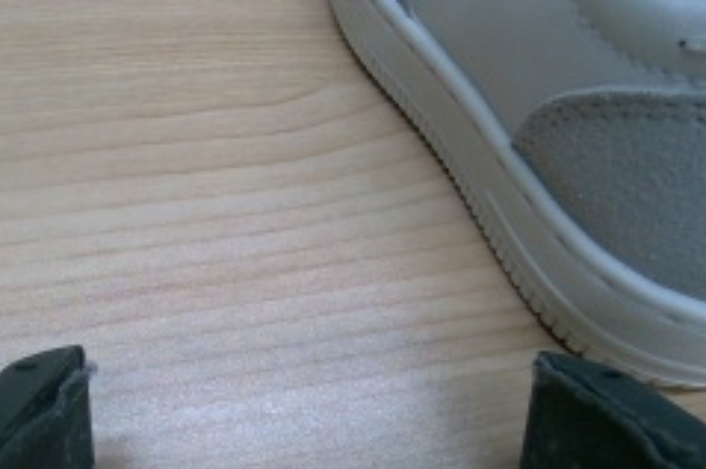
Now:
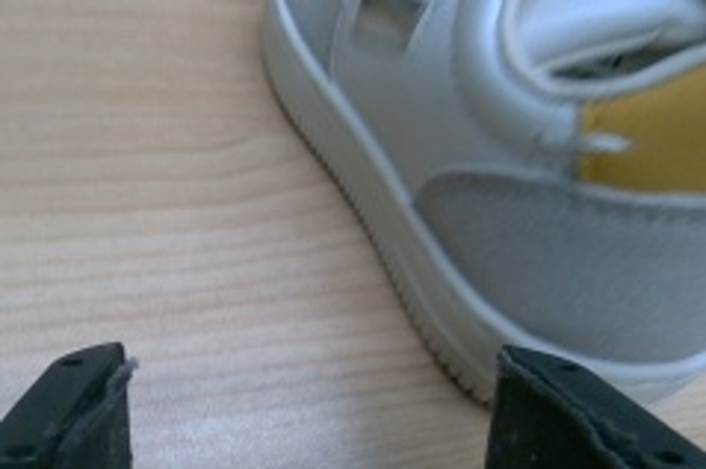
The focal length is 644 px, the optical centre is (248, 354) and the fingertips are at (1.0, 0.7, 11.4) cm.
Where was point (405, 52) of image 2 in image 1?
out of view
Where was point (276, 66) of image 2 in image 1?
[344, 8]
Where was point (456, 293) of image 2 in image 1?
[566, 243]
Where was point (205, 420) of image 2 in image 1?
[284, 392]
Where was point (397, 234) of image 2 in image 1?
[491, 182]
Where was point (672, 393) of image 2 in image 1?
out of view
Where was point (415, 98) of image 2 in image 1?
[517, 17]
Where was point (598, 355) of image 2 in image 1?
out of view
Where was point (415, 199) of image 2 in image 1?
[514, 138]
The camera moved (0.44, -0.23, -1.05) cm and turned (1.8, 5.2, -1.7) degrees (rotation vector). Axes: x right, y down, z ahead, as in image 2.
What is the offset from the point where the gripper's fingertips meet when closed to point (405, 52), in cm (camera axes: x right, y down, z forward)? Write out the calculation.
Same point in image 1: out of view, so can't triangulate
Estimated depth ~ 12.0 cm
Right of the camera = (x - centre x) * depth / focal length = (405 - 248) * 12.0 / 644 = 2.9 cm
Down from the camera = (y - centre y) * depth / focal length = (52 - 354) * 12.0 / 644 = -5.6 cm
From the fingertips = (right, down, depth) - fingertips = (2.9, -5.6, 12.0) - (1.0, 0.7, 11.4) = (1.9, -6.3, 0.6) cm
Would the fingertips close on that exact spot? no
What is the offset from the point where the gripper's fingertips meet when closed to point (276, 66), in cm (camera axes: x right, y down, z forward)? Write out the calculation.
Same point in image 1: (344, 8)
Lens distortion: small
Corrected for the turn = (344, 8) rotated by (-1.8, -5.2, 1.7) degrees = (293, 39)
Disparity in y = 39 - 66 = -27 px
Pixels from centre = 39 - 354 = -315 px
Depth = (focal length * move down - pixels from centre * move ahead) / disparity = (644 * (-0.23) - (-315) * (-1.05)) / (-27) = (-148.12 - 330.75) / (-27) = -478.87 / (-27) = 17.7 cm
Right of the camera = (x - centre x) * depth / focal length = (276 - 248) * 17.7 / 644 = 0.8 cm
Down from the camera = (y - centre y) * depth / focal length = (66 - 354) * 17.7 / 644 = -7.9 cm
From the fingertips = (right, down, depth) - fingertips = (0.8, -7.9, 17.7) - (1.0, 0.7, 11.4) = (-0.2, -8.6, 6.3) cm
Would the fingertips close on that exact spot? no
